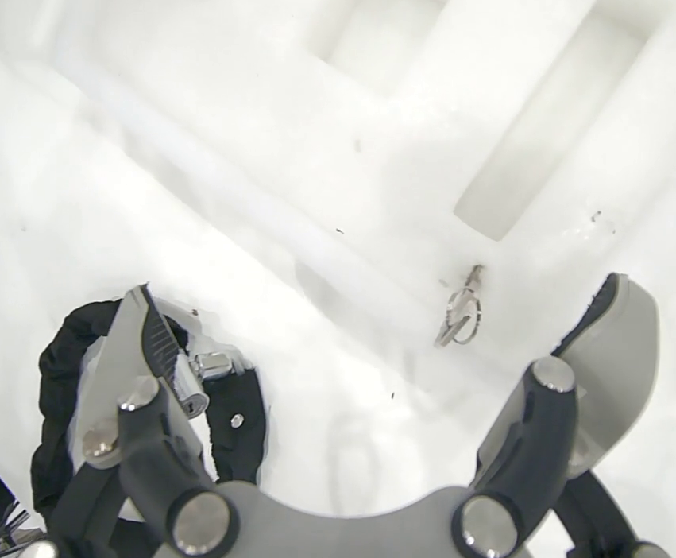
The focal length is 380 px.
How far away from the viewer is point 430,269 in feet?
0.524

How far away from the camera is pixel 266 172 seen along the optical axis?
0.184m

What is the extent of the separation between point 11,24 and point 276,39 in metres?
0.256

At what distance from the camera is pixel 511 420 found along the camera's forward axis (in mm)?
77

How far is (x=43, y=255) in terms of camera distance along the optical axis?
11.48 inches

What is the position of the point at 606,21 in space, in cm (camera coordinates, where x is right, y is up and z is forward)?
(9.9, 9.5, 12.5)

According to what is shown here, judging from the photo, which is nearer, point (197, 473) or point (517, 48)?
point (197, 473)

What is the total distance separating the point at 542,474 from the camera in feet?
0.215

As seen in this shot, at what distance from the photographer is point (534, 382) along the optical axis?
3.04 inches

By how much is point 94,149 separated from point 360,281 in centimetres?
21.5

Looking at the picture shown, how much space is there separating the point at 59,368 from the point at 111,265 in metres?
0.079

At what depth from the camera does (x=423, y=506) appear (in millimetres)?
61

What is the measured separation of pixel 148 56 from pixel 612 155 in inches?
9.04

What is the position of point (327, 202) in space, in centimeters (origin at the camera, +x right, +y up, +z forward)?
(-0.6, 3.5, 17.4)

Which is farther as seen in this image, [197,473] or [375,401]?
[375,401]

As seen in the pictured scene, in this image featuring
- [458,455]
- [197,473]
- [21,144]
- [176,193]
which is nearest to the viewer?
[197,473]

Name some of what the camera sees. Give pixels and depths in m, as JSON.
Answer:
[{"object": "cylinder", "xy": [192, 398], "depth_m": 0.200}]

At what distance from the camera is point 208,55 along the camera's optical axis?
0.188 m
